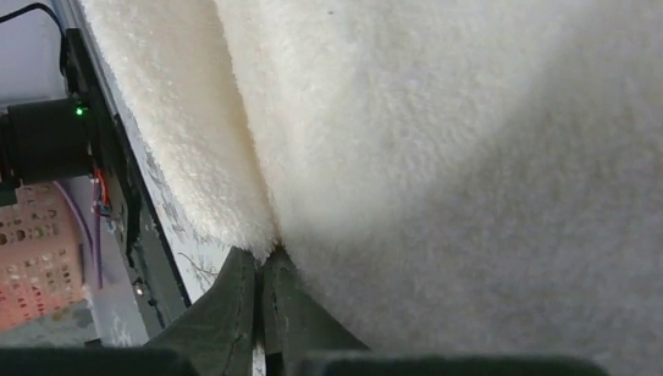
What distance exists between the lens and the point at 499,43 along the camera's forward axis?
0.251 feet

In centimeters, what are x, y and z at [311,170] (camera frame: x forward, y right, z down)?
(11.4, -0.4, -0.4)

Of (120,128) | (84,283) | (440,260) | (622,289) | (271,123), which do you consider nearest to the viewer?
(622,289)

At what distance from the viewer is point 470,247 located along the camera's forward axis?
0.08 m

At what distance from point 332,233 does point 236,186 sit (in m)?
0.03

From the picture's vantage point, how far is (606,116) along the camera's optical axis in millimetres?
66

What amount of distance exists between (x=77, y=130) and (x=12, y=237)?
0.38 metres

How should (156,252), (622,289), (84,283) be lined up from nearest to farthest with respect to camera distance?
(622,289), (156,252), (84,283)

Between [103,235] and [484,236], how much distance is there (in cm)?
52.0

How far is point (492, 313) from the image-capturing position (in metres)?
0.08

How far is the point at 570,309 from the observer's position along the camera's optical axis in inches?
2.83

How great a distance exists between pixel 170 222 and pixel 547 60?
0.828ft

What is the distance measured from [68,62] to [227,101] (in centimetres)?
36.8

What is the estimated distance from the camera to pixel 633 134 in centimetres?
6.3

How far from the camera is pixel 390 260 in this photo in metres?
0.10

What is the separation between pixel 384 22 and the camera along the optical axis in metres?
0.09

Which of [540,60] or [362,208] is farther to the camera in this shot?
[362,208]

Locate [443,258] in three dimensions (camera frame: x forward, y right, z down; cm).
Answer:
(8.8, 1.8, 1.1)

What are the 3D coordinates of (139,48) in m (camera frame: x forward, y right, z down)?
(0.133, -0.050, -0.037)

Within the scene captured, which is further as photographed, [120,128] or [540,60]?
[120,128]

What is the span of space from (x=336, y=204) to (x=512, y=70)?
0.04 meters

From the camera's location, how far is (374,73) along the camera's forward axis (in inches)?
3.75

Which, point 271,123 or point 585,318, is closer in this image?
point 585,318
